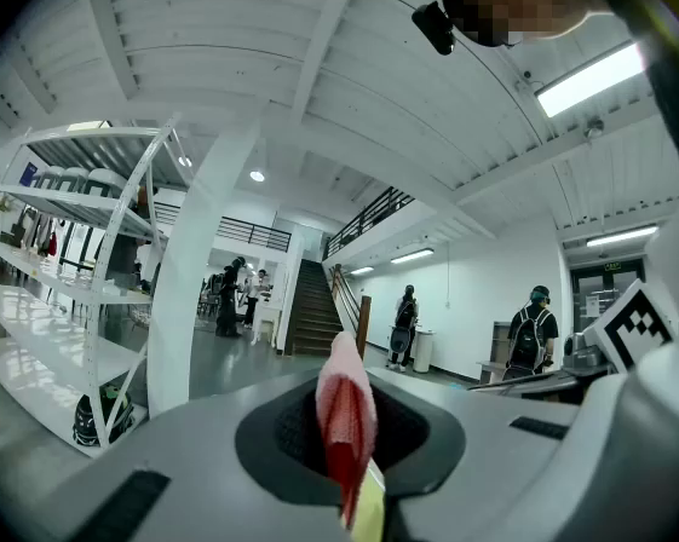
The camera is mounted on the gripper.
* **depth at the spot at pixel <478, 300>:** 257.7 cm
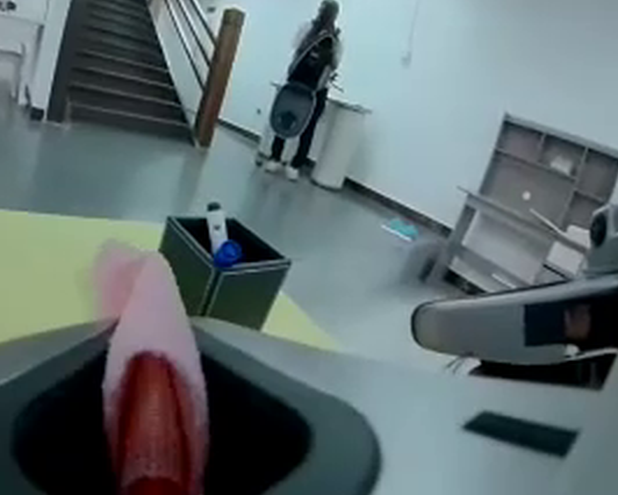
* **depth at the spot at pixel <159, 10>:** 341.0 cm
